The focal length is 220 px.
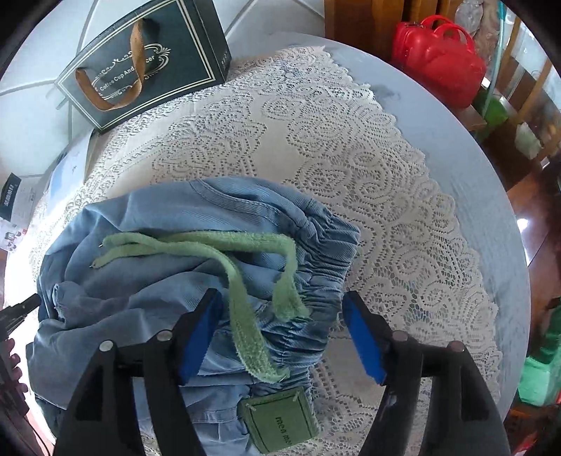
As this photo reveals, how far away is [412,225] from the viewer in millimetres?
165

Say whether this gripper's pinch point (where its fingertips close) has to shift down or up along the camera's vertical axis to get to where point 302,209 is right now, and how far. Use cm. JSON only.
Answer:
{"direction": "up", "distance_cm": 5.5}

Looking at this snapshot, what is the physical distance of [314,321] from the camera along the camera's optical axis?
12.5 cm

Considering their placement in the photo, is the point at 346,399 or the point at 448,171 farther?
the point at 448,171

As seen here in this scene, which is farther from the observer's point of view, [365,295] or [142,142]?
[142,142]

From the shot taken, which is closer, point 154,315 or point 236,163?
point 154,315

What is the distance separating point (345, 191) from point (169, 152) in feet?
0.69

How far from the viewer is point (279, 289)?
4.89 inches

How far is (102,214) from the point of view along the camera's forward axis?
16.5 centimetres

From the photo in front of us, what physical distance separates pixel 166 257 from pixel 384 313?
17.5 cm

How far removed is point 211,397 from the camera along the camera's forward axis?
0.371ft

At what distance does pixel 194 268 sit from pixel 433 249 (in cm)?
19.7

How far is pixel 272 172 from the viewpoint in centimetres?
19.8

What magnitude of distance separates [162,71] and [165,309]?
1.030 ft

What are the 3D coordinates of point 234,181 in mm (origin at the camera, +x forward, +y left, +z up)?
(149, 33, 40)

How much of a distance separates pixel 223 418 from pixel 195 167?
236mm

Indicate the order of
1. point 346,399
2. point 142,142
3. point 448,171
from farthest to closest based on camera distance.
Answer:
point 142,142, point 448,171, point 346,399

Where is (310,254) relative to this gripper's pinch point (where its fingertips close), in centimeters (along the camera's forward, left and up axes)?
(1.6, -1.9, 2.5)

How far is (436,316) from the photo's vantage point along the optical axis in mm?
138

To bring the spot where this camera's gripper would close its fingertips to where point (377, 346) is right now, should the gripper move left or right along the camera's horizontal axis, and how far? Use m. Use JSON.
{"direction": "right", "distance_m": 0.036}

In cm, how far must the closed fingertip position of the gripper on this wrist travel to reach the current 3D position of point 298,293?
1.2

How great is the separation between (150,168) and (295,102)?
0.646ft

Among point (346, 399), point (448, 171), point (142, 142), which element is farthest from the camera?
point (142, 142)

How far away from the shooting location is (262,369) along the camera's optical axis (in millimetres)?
100

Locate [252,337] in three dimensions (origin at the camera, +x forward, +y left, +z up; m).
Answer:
(0.103, 0.014, -0.053)

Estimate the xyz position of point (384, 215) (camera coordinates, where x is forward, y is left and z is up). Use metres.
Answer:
(0.171, -0.090, 0.018)

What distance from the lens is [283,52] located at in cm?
27.5
